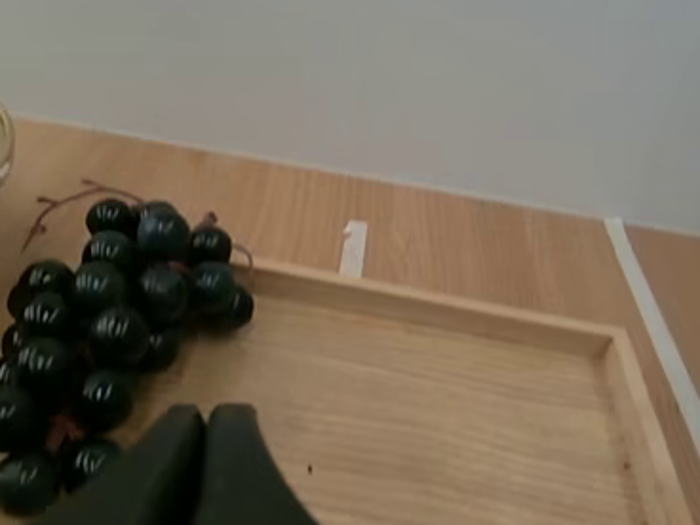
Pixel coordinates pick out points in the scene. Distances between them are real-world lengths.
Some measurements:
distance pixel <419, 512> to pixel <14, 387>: 14 cm.
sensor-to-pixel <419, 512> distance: 27 cm.
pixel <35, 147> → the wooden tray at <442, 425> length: 32 cm.
